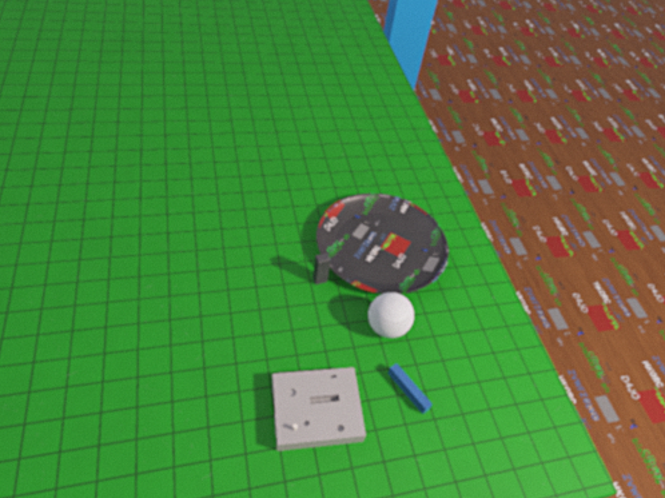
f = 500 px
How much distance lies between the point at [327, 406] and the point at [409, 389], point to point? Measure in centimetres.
12 cm
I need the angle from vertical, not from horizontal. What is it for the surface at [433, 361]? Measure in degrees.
90 degrees
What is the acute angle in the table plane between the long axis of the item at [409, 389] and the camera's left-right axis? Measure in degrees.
53 degrees
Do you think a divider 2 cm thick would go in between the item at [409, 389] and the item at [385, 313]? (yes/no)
yes
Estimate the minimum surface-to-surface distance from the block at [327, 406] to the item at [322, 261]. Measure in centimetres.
16 cm
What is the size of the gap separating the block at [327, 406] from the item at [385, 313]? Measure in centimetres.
7 cm
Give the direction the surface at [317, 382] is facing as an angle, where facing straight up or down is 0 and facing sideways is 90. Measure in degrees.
0 degrees
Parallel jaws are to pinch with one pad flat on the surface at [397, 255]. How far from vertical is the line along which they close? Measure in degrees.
0 degrees
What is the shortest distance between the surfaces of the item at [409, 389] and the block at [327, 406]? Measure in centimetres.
5 cm
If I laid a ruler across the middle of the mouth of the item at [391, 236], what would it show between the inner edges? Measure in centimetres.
22 cm
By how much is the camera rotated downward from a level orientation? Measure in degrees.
49 degrees
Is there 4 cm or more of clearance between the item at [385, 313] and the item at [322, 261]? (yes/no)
yes
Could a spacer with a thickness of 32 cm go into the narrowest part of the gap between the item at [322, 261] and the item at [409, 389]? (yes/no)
no
